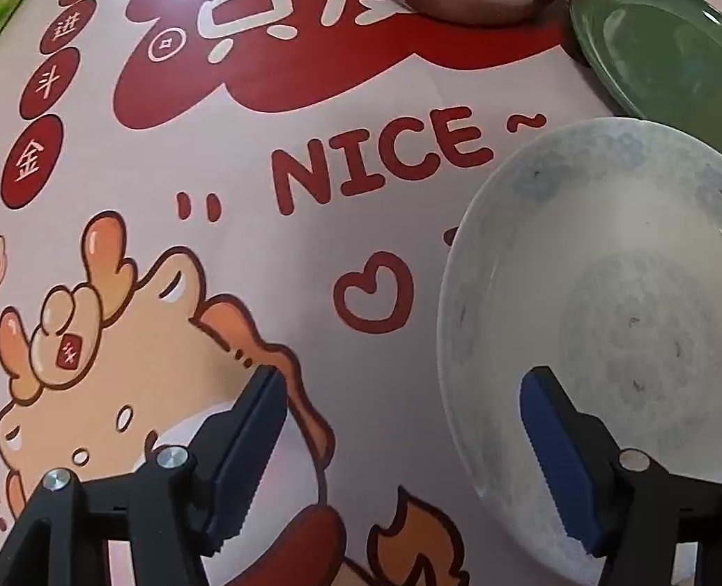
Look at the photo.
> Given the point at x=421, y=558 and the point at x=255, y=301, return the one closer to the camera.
the point at x=421, y=558
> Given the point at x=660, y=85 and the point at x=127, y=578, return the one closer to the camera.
the point at x=127, y=578
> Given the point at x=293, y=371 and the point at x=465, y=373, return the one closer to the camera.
the point at x=465, y=373
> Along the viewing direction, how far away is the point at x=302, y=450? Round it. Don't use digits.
fourteen centimetres
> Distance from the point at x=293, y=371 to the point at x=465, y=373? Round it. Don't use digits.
six centimetres
